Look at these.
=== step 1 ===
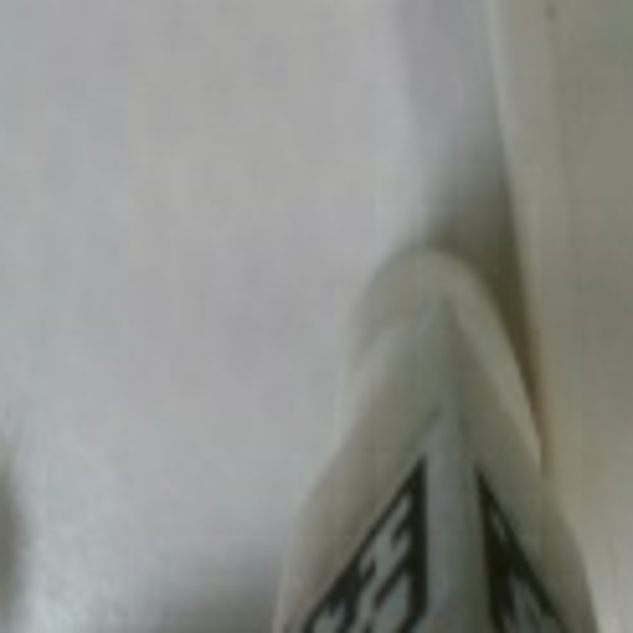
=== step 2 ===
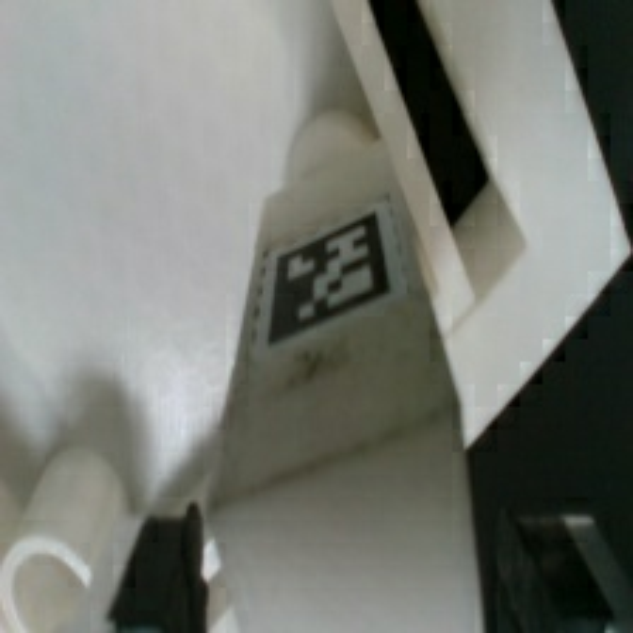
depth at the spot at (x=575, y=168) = 10.9 cm
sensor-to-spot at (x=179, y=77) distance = 12.6 cm
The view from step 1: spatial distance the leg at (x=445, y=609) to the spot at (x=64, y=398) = 10.4 cm
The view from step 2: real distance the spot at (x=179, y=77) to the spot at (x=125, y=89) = 1.5 cm
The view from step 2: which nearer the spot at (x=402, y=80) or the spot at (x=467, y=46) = the spot at (x=467, y=46)
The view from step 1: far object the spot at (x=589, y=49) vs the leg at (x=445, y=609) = the spot at (x=589, y=49)
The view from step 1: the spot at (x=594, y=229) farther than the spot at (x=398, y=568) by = 3.6 cm
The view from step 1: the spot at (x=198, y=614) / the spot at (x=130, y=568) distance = 1.4 cm
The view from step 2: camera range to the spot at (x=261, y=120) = 12.9 cm
